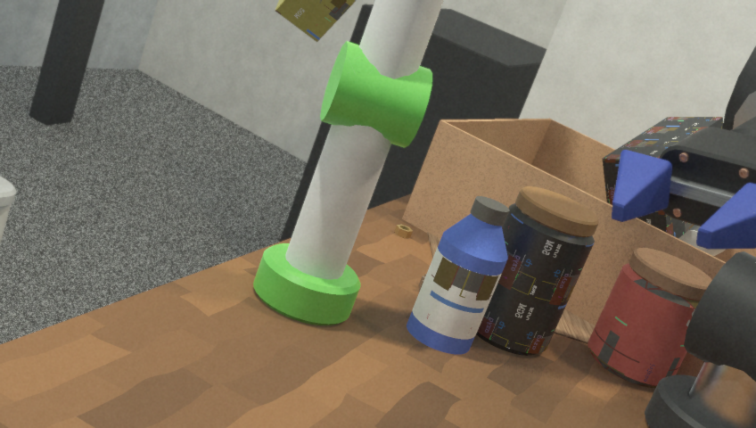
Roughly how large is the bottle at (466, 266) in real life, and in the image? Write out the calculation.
Real size ≈ 13.5 cm
Edge pixels: (434, 348), (493, 199)
Size in the image = √((493 − 434)² + (348 − 199)²) = 160 px
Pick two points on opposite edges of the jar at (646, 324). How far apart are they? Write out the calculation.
Real size ≈ 12.5 cm
Edge pixels: (622, 378), (678, 258)
Size in the image = √((678 − 622)² + (378 − 258)²) = 132 px
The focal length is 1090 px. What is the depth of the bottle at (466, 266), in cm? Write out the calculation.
Depth = focal length × real size ÷ size in the image = 1090 × 13.5 ÷ 160 = 92.0 cm
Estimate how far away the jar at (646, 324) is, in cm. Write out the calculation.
Depth = focal length × real size ÷ size in the image = 1090 × 12.5 ÷ 132 = 103.2 cm
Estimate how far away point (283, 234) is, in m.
3.01
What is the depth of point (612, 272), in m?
1.09
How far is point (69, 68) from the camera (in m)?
3.66
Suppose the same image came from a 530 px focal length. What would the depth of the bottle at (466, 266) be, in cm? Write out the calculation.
Depth = focal length × real size ÷ size in the image = 530 × 13.5 ÷ 160 = 44.7 cm
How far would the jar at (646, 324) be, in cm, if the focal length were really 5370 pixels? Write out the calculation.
Depth = focal length × real size ÷ size in the image = 5370 × 12.5 ÷ 132 = 508.5 cm
